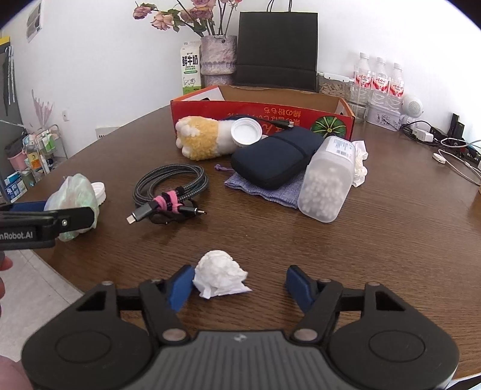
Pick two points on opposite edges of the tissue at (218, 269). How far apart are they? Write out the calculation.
Actual span ≈ 3.4 cm
Endpoints: (215, 250), (224, 295)
Span in pixels = √((224 − 215)² + (295 − 250)²) = 46 px
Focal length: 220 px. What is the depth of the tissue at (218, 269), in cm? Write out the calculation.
Depth = focal length × actual span / span in pixels = 220 × 3.4 / 46 = 16.3 cm
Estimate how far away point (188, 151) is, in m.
0.299
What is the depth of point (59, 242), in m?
0.194
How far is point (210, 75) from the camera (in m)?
0.661
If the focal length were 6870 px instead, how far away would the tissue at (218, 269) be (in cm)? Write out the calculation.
Depth = focal length × actual span / span in pixels = 6870 × 3.4 / 46 = 507.8 cm
